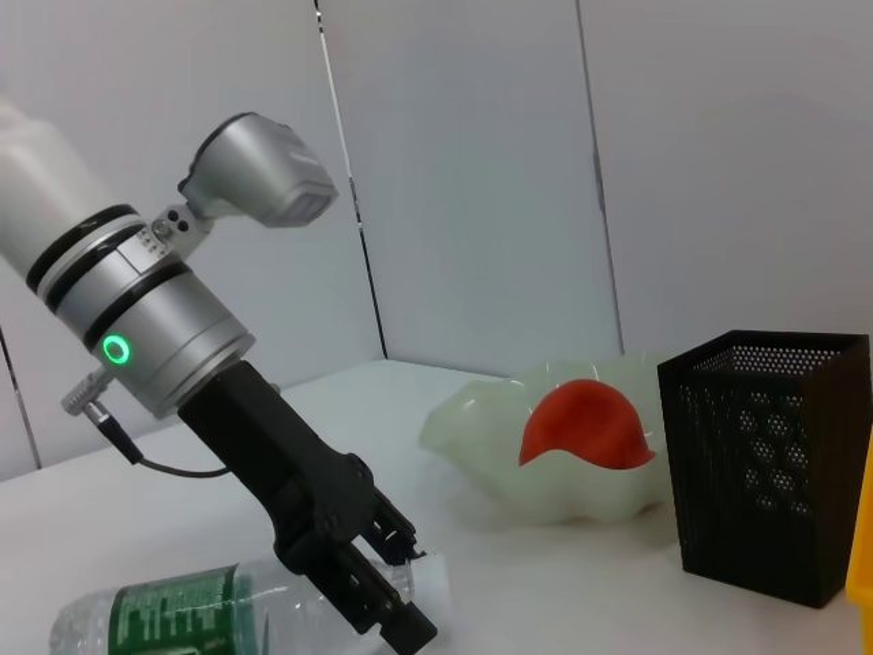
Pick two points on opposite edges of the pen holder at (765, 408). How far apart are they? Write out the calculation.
Actual size ≈ 13.0 cm
Opposite edges: (765, 333), (765, 592)
Apparent size = 592 - 333 = 259 px
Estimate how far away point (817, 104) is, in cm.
52.5
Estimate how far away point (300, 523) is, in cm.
34.3
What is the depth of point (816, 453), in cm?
35.9
